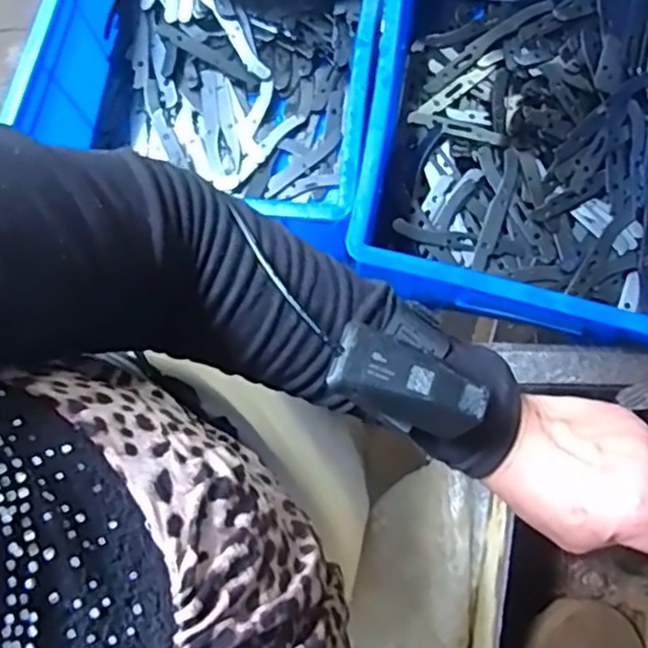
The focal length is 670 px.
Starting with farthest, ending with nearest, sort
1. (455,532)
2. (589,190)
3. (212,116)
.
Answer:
(212,116) > (589,190) > (455,532)

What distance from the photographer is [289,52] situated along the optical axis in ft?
2.288

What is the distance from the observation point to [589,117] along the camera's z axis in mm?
602

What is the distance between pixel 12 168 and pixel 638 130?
1.870 feet

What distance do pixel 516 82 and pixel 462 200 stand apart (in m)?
0.140

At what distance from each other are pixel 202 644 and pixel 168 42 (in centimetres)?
62.4

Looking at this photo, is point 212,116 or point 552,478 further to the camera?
point 212,116

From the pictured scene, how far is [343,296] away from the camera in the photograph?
332 millimetres

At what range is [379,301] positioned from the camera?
34.4 centimetres

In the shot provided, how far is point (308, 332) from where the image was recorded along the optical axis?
1.049ft

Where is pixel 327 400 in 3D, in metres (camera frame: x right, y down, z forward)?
(0.003, 0.038, 0.352)

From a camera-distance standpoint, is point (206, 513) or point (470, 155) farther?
point (470, 155)

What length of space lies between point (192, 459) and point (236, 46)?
1.828 ft

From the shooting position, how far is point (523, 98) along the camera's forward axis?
0.626m

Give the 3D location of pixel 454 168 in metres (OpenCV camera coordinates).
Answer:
(0.126, -0.150, 0.620)

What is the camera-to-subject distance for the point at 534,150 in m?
0.621

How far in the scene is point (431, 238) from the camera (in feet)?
2.005

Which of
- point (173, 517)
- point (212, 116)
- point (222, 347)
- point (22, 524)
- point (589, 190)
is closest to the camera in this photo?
point (22, 524)

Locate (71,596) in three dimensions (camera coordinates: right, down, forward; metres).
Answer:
(-0.065, 0.070, 0.191)

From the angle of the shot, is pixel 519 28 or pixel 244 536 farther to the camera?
pixel 519 28

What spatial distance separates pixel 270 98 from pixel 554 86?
288mm

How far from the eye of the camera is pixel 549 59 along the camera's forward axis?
0.630 meters

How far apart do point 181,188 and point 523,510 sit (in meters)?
0.241
